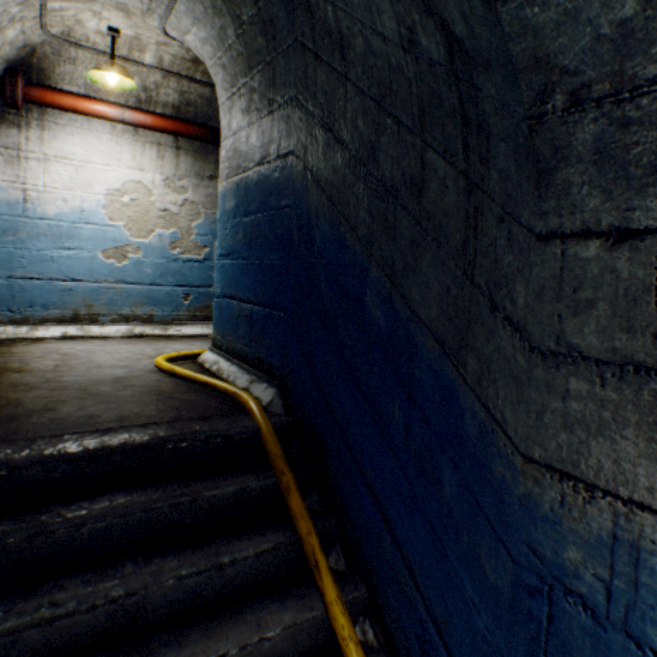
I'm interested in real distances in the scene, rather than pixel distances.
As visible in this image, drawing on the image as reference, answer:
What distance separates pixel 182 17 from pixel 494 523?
4260mm

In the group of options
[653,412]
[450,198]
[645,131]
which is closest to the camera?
[645,131]

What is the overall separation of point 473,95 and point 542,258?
1.90ft

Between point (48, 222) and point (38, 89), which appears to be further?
point (48, 222)

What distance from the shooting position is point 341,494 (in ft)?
7.42

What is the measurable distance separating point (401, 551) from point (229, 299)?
244cm

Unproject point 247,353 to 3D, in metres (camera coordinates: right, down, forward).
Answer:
(-0.57, 0.17, 3.38)

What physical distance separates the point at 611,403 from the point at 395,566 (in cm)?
120

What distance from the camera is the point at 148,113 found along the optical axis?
5.11 metres

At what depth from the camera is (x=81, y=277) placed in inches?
206

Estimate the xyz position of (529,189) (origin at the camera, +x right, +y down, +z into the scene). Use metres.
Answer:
(0.60, -0.41, 1.26)

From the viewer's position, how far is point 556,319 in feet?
4.06

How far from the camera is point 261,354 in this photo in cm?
314

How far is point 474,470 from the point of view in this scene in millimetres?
1520

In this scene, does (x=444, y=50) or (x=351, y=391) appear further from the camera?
(x=351, y=391)

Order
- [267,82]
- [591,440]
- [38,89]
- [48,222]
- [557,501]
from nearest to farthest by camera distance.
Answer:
[591,440] → [557,501] → [267,82] → [38,89] → [48,222]

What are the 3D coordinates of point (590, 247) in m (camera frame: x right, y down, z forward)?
(0.70, -0.22, 1.13)

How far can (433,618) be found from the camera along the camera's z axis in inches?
67.4

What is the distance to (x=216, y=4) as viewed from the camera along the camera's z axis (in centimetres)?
327

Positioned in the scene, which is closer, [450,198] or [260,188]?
[450,198]

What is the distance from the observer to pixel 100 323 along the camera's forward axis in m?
5.39

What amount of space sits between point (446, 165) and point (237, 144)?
2444 millimetres

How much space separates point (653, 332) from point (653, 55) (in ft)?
2.04
